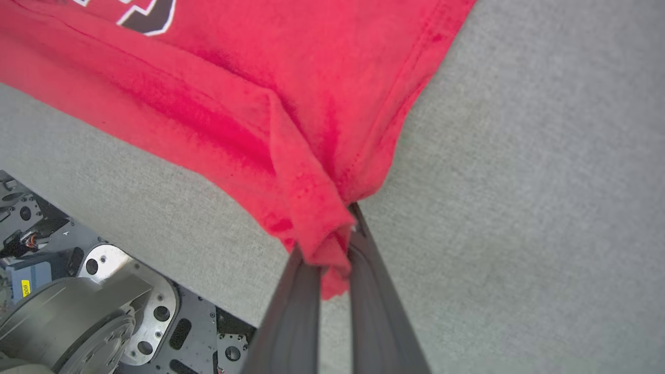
(1) Where along the depth axis is point <554, 95>, counting from the camera in mm? Digits only.
Solution: 140
(2) Is point <110, 41> more distant from the camera than 300 millimetres?
Solution: nope
(3) Would you say point <613, 181> lies more than 60 millimetres from where the camera is?
Solution: yep
(4) Need depth of point <412, 157> from the camera. Answer in mm. Digits only.
Solution: 148
(5) how far away is point <594, 30> from the camera in this shot
Answer in mm. Digits only.
Solution: 137
(6) What's the depth of point <414, 156> in this frame in mm? Digits only.
Solution: 148
(7) Give the depth of point <549, 50> relative to the camera. Answer in mm. Digits only.
Solution: 138
